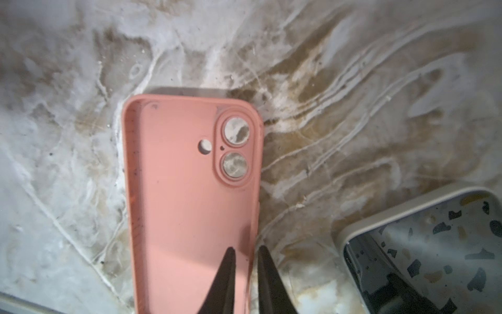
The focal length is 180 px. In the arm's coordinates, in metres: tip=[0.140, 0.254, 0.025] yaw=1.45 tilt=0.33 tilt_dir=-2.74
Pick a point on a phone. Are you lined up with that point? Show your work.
Phone: pixel (421, 258)
Where the gripper would land: (248, 246)
Gap right in the image ≈ 0.088 m
Gap up in the image ≈ 0.002 m
Image right, in the arm's axes = (cos(yaw), sin(yaw)) = (cos(1.45), sin(1.45)) = (0.121, 0.993)
Image up, in the arm's axes = (-sin(yaw), cos(yaw)) = (-0.993, 0.121)
Move = gap right × image right + gap up × image up = 0.088 × (0.121, 0.993) + 0.002 × (-0.993, 0.121) = (0.009, 0.088) m
New position = tip + move = (0.140, 0.254) + (0.009, 0.088) = (0.149, 0.342) m
Distance to move = √(0.009² + 0.088²) = 0.088 m
Lined up (within 0.02 m)? 0.088 ≥ 0.02, so no
